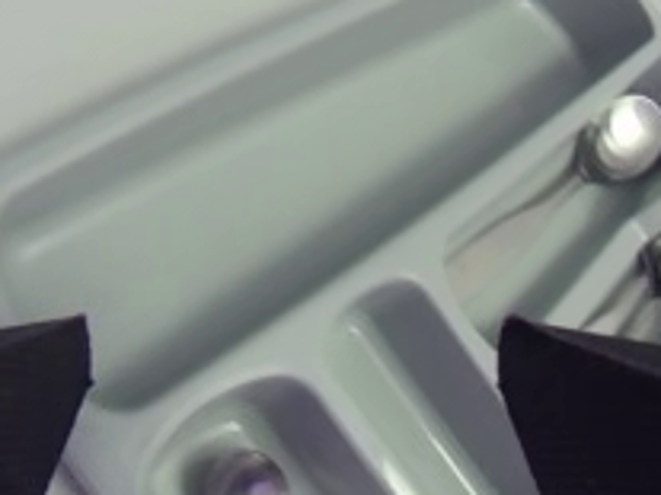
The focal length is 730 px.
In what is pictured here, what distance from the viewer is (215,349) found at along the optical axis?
0.763 feet

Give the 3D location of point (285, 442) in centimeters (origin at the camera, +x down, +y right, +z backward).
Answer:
(6.3, -1.4, -22.9)

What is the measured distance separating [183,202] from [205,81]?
49 mm

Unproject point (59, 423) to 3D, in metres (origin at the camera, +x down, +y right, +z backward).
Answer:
(0.026, -0.038, -0.097)

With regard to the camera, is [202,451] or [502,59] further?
[502,59]

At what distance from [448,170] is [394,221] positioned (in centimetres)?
4.3

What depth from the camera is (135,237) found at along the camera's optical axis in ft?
0.80

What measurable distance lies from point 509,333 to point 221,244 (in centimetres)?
16.6

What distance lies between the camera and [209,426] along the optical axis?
22.5cm

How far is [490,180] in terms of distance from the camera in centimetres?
26.0

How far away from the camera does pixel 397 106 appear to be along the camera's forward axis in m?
0.32

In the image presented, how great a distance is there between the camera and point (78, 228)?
9.15 inches

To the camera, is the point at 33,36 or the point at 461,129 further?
the point at 461,129

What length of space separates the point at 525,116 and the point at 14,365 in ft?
1.04

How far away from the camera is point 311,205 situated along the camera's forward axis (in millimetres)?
279

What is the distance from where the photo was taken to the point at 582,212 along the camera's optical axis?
35.1 cm

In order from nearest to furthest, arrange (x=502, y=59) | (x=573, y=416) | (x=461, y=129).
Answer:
(x=573, y=416) < (x=461, y=129) < (x=502, y=59)
